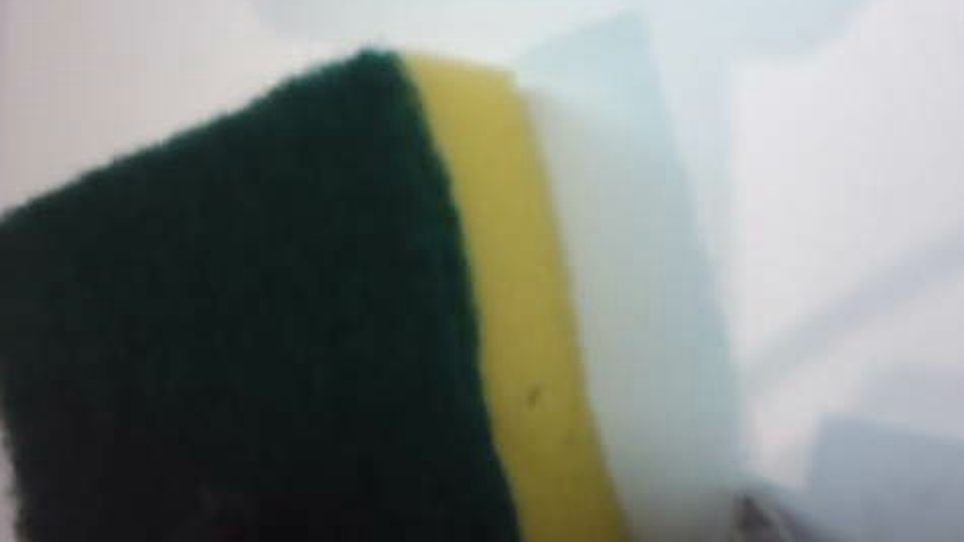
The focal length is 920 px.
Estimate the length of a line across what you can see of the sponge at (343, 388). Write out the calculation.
Actual size ~ 6.9 cm
Opposite edges: (14, 477), (571, 328)
Size in pixels = sqrt((571 - 14)**2 + (477 - 328)**2) = 577 px
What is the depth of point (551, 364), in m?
0.10
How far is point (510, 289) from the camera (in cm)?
9.6
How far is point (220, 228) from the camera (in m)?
0.10
